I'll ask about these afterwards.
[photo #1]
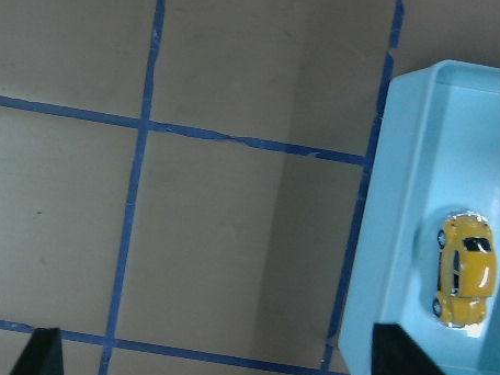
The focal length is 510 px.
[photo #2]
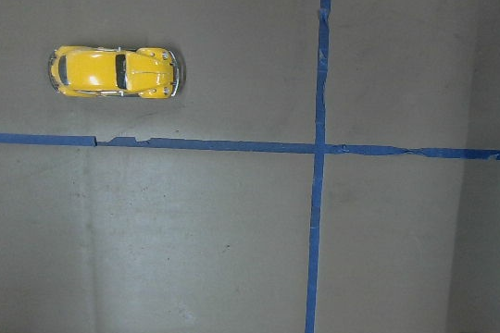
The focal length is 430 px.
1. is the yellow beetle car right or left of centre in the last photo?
Left
